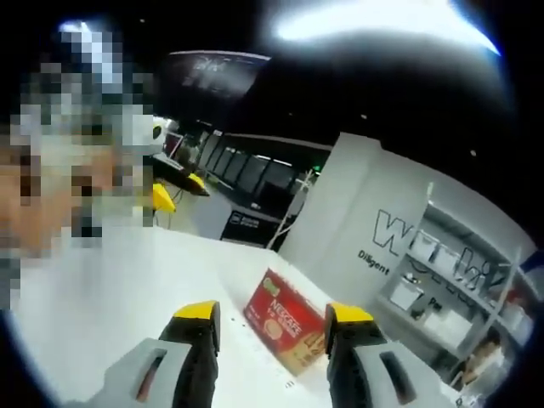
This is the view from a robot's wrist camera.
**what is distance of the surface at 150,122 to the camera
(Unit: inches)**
8in, roughly.

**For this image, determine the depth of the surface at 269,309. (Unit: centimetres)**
Maybe 40cm.

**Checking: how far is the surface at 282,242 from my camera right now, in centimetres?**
That's 282cm.

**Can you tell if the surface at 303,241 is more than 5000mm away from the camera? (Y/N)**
N

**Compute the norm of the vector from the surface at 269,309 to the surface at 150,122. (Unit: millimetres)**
I get 454mm.

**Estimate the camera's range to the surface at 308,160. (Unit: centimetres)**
360cm.

